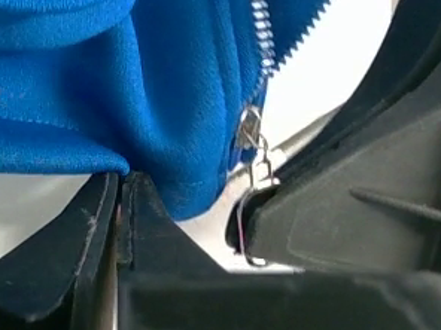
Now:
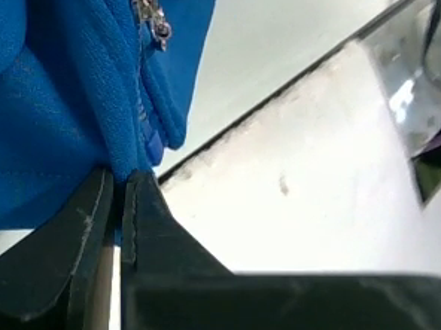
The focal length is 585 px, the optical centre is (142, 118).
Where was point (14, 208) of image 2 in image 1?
moved
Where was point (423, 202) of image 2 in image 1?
hidden
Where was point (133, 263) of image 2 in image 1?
on the gripper
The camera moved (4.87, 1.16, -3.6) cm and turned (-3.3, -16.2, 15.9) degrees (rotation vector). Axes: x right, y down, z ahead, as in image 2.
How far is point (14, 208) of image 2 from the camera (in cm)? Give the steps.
Match in image 1: it moved, so can't triangulate
Depth by eye ≈ 14.7 cm
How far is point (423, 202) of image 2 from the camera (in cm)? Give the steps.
Match in image 1: hidden, so can't triangulate
Depth by eye ≈ 38.8 cm
